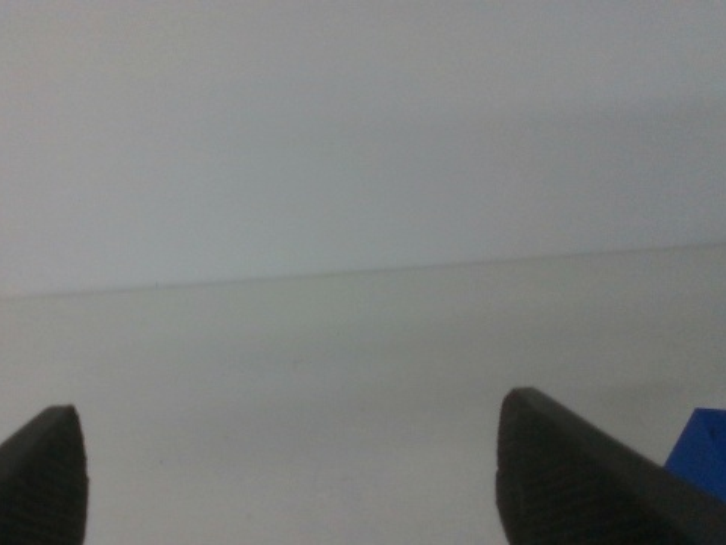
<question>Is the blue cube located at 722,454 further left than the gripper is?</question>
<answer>no</answer>
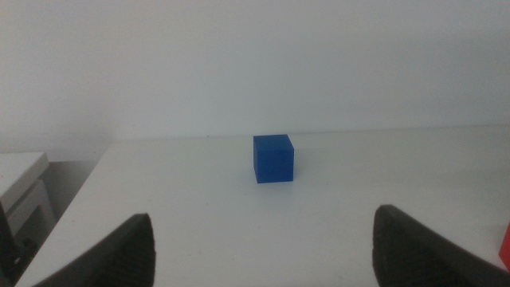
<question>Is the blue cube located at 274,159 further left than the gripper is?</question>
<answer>no</answer>
